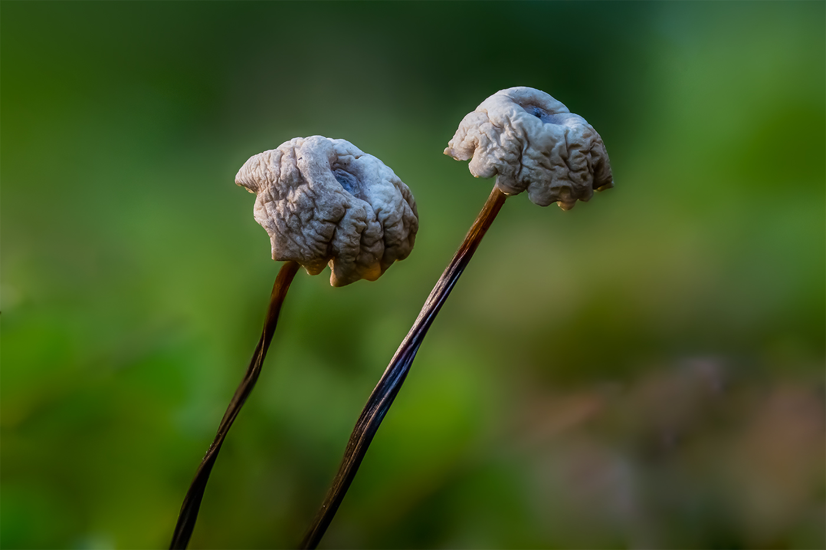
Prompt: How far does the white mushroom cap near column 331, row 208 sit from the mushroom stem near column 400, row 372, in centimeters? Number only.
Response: 1.3

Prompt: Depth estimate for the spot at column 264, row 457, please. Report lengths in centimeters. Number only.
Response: 6.9

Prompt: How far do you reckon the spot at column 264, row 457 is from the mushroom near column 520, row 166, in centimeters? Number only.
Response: 3.8

